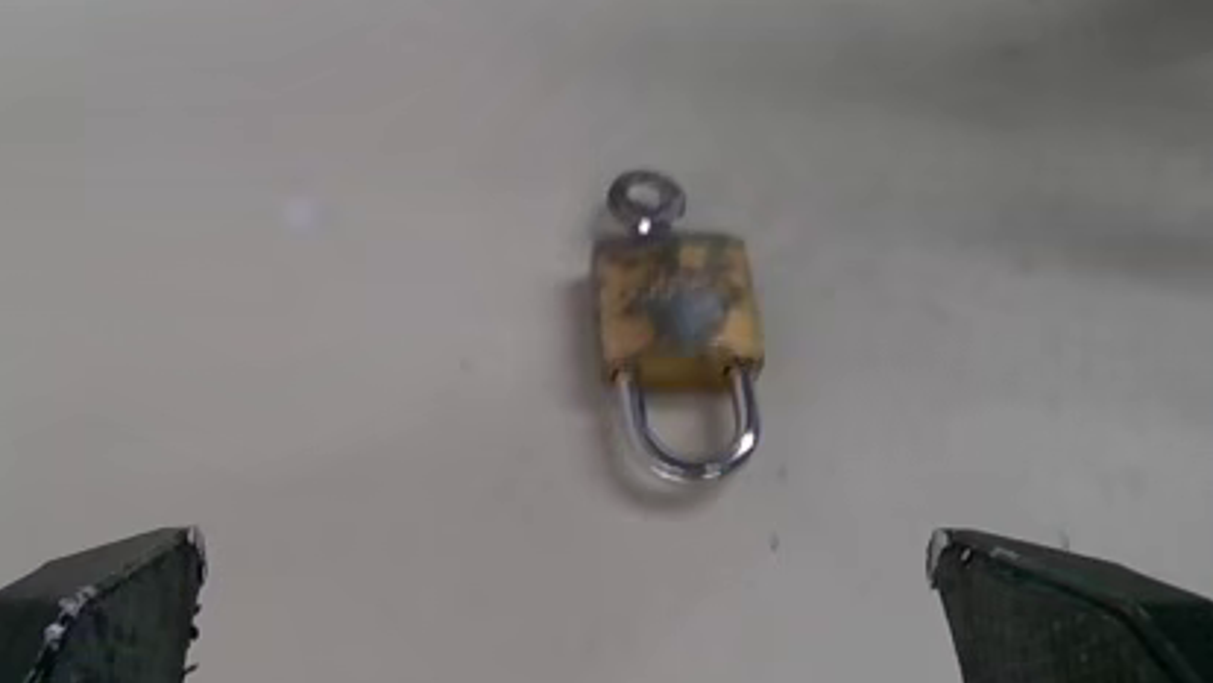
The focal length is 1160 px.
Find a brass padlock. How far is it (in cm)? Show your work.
Location: (678, 312)
Endpoints: (598, 336), (758, 314)
Size in pixels = √((758 − 598)² + (336 − 314)²) = 162 px
Real size ≈ 2.3 cm
Depth = focal length × real size / size in pixels = 1160 × 2.3 / 162 = 16.5 cm
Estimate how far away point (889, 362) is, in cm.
16.6
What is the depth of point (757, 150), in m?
0.19
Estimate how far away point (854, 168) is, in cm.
18.3
